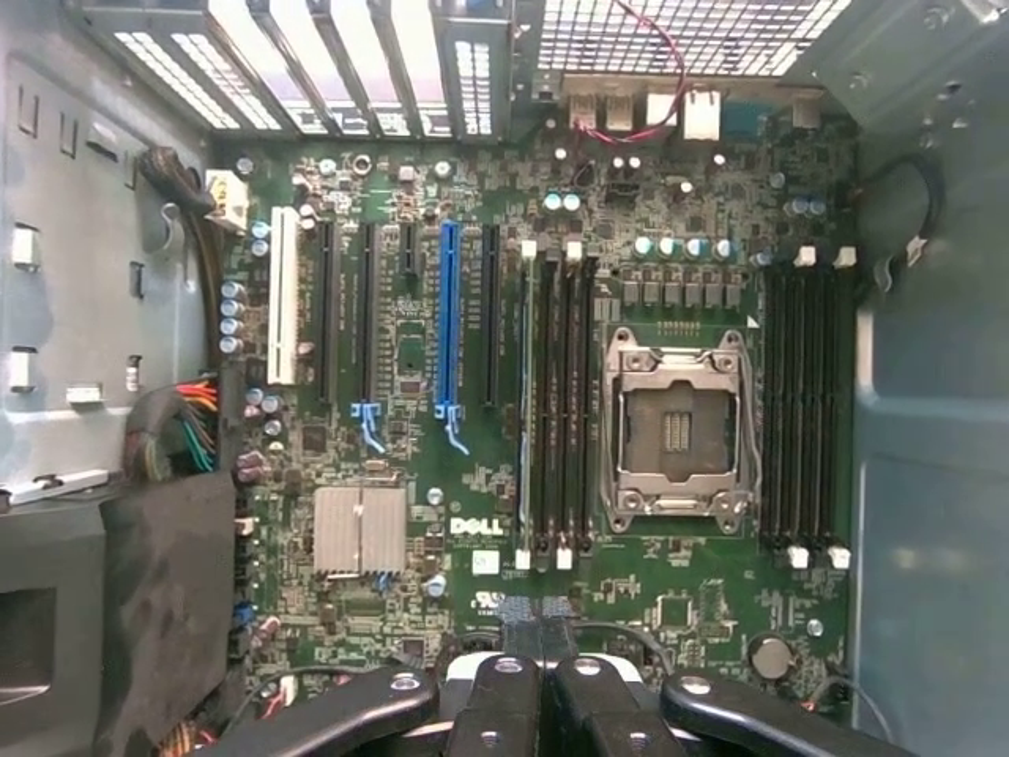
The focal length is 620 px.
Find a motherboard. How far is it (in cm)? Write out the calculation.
Pixel: (506, 355)
Edges: (249, 396), (849, 406)
Size in the image = sqrt((849 - 249)**2 + (406 - 396)**2) = 600 px
True size ~ 30.5 cm
Distance from the camera = focal length * true size / size in the image = 620 * 30.5 / 600 = 31.5 cm
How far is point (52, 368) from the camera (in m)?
0.21
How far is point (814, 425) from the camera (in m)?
0.32
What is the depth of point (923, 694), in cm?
26.4
